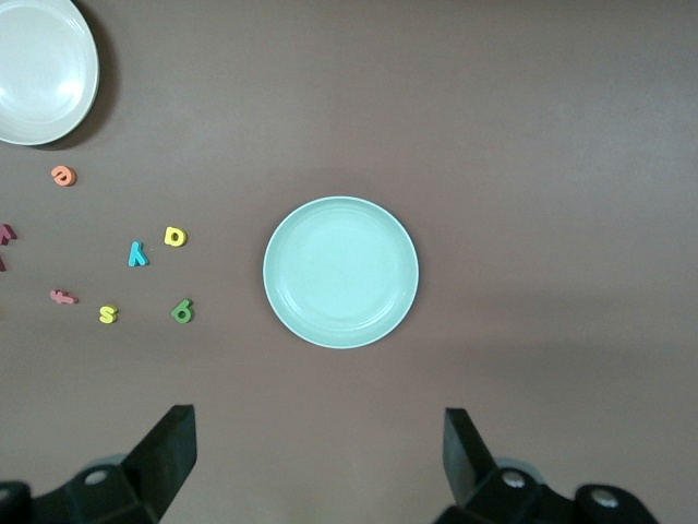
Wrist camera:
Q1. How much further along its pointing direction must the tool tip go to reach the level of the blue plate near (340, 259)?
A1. 0.399 meters

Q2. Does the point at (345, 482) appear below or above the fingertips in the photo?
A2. below

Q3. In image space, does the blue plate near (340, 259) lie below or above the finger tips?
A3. above

